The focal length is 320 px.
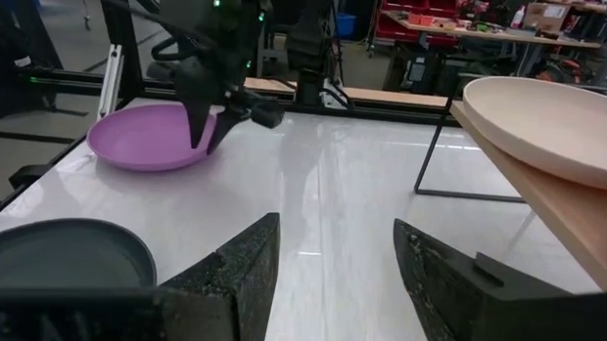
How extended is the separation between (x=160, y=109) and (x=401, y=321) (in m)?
0.486

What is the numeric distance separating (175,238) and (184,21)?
0.749ft

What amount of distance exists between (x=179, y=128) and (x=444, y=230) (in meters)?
0.434

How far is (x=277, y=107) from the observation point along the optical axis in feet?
1.324

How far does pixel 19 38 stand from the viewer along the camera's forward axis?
1.927 ft

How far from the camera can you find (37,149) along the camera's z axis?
1.774m

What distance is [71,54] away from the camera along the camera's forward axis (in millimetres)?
2942

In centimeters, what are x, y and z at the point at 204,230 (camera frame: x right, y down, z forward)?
(-11.5, 6.9, 36.4)

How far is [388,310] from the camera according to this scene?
12.13 inches

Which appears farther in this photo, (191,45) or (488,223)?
(488,223)

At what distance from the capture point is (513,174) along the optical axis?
10.28 inches

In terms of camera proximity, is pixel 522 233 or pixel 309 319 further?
pixel 522 233

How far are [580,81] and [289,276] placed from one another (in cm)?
294.2

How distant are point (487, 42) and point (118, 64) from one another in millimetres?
3328

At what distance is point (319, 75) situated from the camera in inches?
24.21

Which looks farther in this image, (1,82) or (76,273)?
(1,82)

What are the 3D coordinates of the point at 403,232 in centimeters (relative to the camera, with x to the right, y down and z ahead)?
(3.0, 1.8, 9.5)

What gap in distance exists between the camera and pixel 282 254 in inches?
13.75

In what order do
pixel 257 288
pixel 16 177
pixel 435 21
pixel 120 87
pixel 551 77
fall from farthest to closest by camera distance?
pixel 435 21
pixel 551 77
pixel 120 87
pixel 16 177
pixel 257 288

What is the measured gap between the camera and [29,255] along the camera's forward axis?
11.53 inches

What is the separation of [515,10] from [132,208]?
3.430 meters

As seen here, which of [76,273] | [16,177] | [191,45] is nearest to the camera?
[76,273]

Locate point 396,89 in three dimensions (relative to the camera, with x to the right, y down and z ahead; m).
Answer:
(0.797, -0.701, 2.730)
